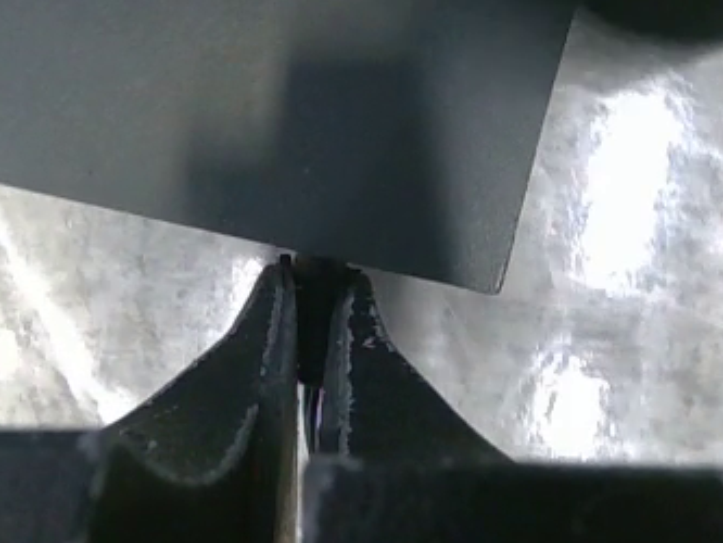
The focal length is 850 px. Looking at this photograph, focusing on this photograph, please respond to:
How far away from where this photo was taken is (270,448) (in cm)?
7.8

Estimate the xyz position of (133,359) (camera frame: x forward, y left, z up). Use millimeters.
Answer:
(168, 45, -17)

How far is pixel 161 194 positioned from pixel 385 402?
0.054m

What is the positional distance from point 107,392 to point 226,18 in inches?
3.42

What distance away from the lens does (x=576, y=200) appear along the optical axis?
0.153m

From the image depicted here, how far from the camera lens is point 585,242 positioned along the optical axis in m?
0.155

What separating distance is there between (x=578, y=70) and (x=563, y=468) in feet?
0.404

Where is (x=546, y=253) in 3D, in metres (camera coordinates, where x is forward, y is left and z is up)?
(0.156, -0.034, 0.004)

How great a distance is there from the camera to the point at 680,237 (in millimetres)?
154

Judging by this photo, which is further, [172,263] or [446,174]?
[172,263]

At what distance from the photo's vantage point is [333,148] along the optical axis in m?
0.121

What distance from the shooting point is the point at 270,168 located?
12.2 cm

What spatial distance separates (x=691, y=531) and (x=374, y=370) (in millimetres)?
68

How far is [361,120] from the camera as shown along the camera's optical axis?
0.119m

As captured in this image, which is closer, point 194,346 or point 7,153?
point 7,153

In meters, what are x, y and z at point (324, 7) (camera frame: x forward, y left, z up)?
(0.114, 0.005, 0.036)

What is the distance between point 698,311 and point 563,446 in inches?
1.44

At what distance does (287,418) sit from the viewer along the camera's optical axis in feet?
0.280

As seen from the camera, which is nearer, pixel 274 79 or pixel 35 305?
pixel 274 79

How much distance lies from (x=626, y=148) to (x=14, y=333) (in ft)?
0.399

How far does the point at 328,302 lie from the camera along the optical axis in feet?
0.423
